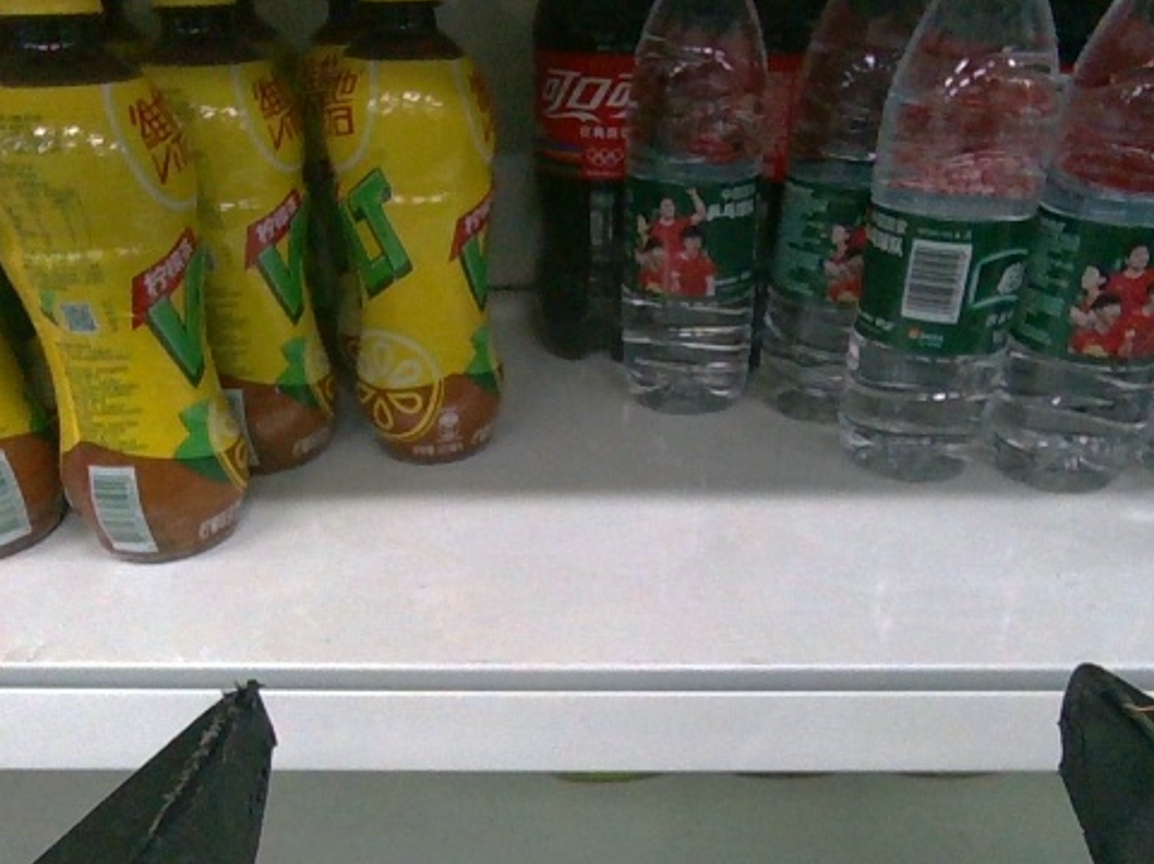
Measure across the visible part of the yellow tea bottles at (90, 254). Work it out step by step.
Actual size: about 6.3 cm
Opposite edges: (10, 279), (198, 223)
Apparent size = sqrt((198 - 10)^2 + (279 - 223)^2) = 196 px
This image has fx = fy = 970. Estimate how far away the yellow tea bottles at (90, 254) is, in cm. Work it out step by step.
Distance = focal length * actual size / apparent size = 970 * 6.3 / 196 = 31.2 cm
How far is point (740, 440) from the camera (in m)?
0.463
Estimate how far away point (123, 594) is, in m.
0.353
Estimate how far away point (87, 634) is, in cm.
33.3
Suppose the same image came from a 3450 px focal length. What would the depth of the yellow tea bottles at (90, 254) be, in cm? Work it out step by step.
Distance = focal length * actual size / apparent size = 3450 * 6.3 / 196 = 110.9 cm
